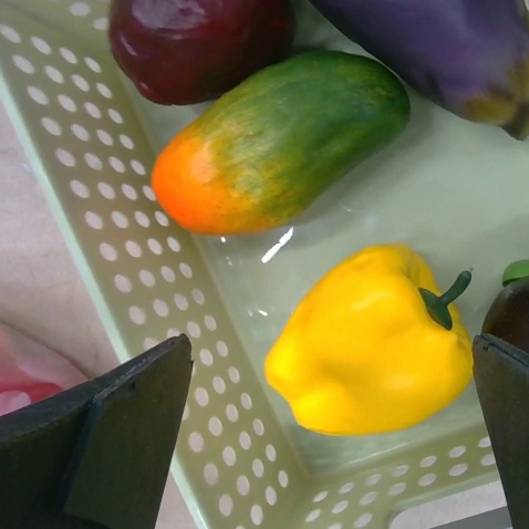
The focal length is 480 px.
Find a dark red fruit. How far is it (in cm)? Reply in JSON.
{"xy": [189, 44], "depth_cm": 19.4}
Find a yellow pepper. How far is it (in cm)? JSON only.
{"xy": [369, 356], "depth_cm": 17.9}
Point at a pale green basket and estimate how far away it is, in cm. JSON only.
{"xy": [474, 194], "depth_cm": 23.0}
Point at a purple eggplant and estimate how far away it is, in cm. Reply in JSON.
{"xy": [454, 44], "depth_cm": 18.0}
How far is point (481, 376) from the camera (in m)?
0.140
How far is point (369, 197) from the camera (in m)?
0.244
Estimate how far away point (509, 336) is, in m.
0.184
